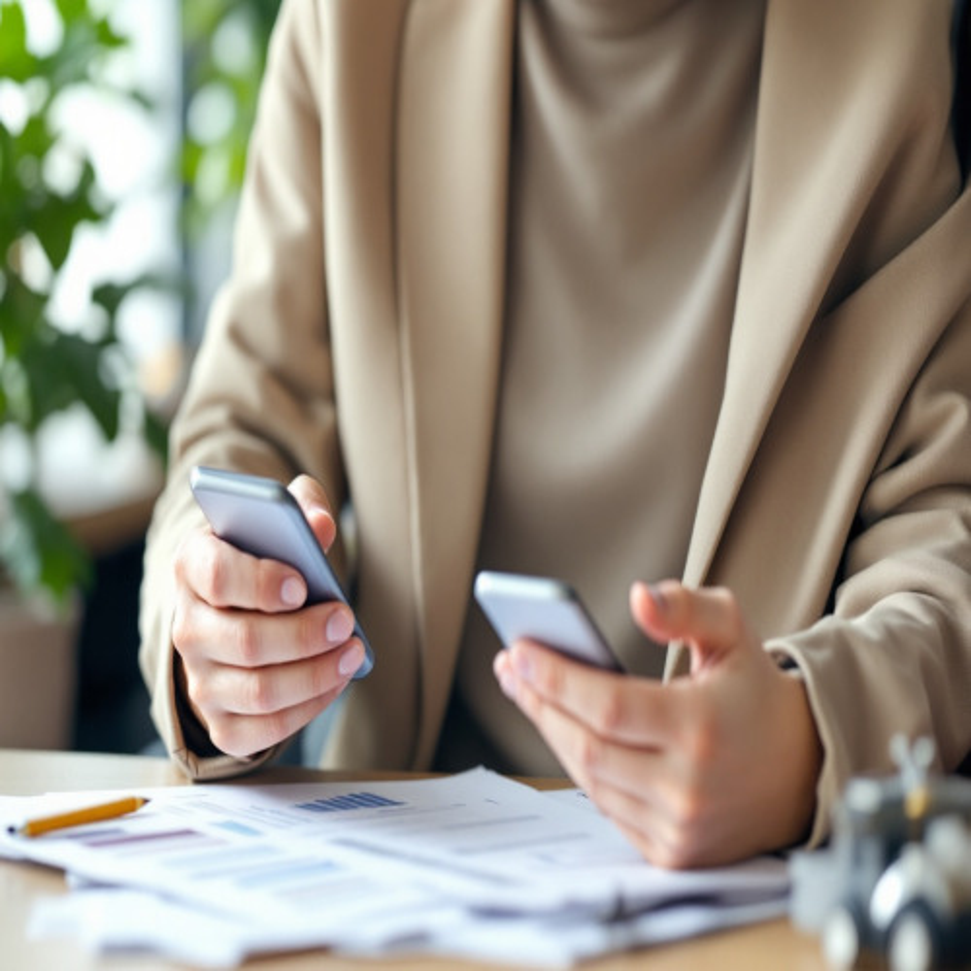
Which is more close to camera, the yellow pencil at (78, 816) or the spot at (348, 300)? the yellow pencil at (78, 816)
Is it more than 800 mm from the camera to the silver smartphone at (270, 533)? yes
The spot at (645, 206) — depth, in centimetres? 150.9 cm
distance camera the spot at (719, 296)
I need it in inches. 57.7 in
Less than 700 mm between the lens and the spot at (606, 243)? no
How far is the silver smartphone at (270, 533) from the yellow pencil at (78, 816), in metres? 0.170 m
